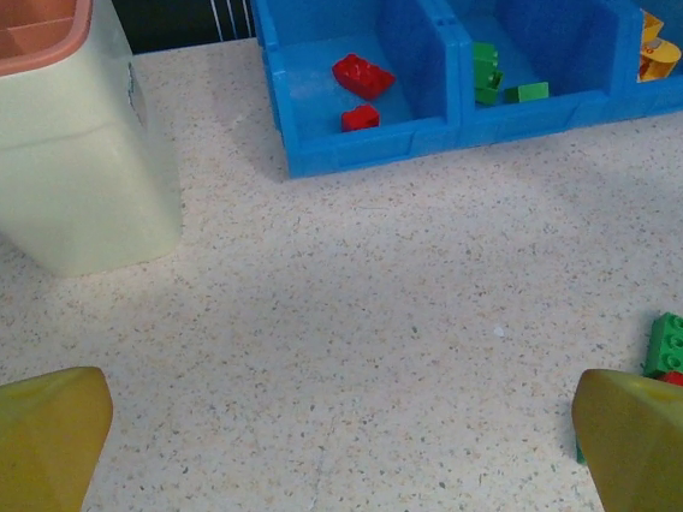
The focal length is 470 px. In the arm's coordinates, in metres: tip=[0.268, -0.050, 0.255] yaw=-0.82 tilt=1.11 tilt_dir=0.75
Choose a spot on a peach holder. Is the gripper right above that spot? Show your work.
Peach holder: at (57, 140)
Spot straight below the gripper: (341, 510)
Error right in the image ≈ -0.166 m
Error up in the image ≈ 0.170 m
Image right, in the arm's axes = (cos(yaw), sin(yaw)) = (cos(-0.82), sin(-0.82)) = (0.682, -0.731)
Image up, in the arm's axes = (-sin(yaw), cos(yaw)) = (0.731, 0.682)
Move = error right × image right + error up × image up = -0.166 × (0.682, -0.731) + 0.170 × (0.731, 0.682) = (0.011, 0.237) m
Target = tip + move = (0.268, -0.050) + (0.011, 0.237) = (0.279, 0.187) m
Distance to move = √(0.011² + 0.237²) = 0.237 m
Lined up (within 0.02 m)? 0.237 ≥ 0.02, so no
